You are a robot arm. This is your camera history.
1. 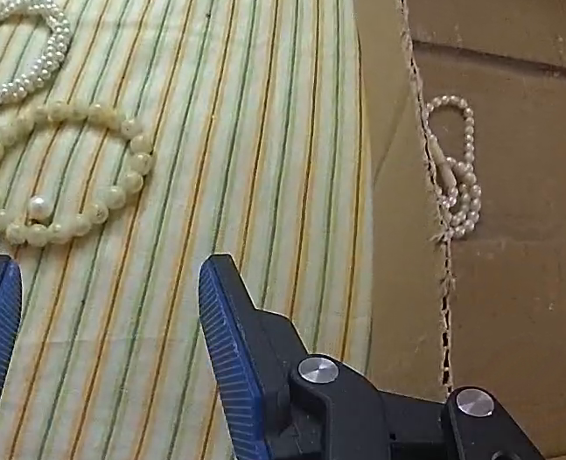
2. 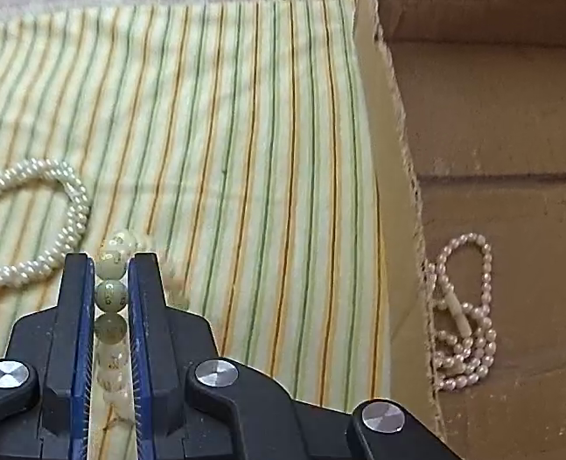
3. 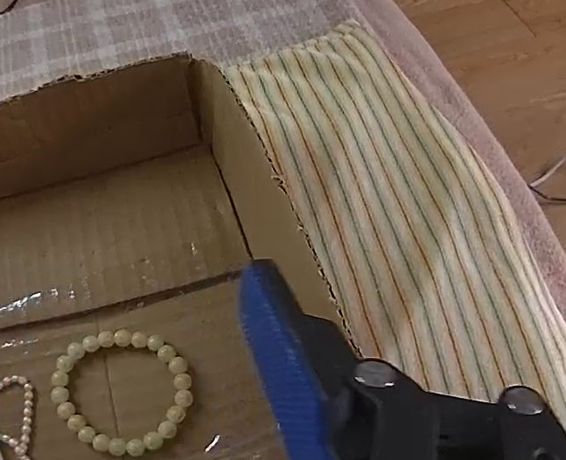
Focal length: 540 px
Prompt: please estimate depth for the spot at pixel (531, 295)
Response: 252 mm.

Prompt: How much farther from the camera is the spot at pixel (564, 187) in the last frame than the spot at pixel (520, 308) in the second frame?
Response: 480 mm.

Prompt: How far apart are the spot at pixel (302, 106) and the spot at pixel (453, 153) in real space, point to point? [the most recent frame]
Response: 91 mm.

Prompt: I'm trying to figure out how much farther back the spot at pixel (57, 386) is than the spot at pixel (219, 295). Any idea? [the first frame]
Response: 43 mm.

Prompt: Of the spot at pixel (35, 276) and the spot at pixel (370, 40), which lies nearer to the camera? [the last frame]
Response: The spot at pixel (35, 276).

